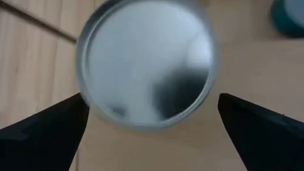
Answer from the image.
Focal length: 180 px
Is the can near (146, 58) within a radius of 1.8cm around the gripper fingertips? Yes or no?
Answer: No.
